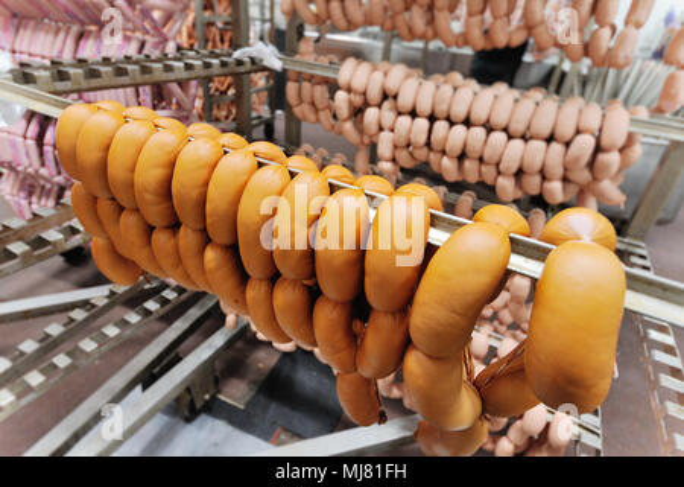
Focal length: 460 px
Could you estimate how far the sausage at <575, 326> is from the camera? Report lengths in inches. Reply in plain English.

Its depth is about 11.9 inches.

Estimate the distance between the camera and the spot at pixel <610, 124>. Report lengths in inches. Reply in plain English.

Depth: 28.1 inches.

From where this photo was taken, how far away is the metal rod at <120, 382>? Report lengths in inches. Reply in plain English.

It's 29.9 inches away.

